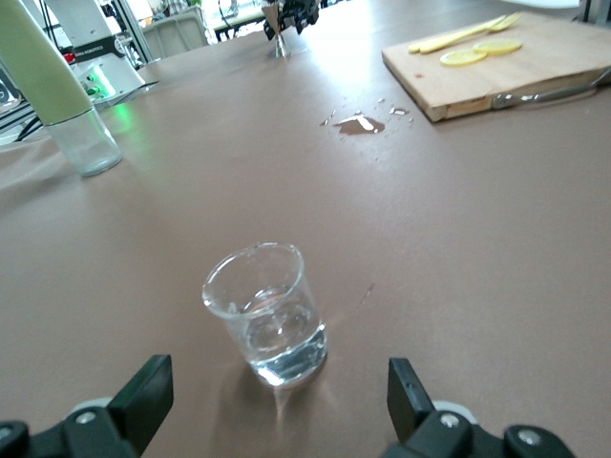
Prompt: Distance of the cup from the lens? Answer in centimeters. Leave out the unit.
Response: 15.9

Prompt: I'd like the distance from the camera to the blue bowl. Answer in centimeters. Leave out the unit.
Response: No blue bowl visible

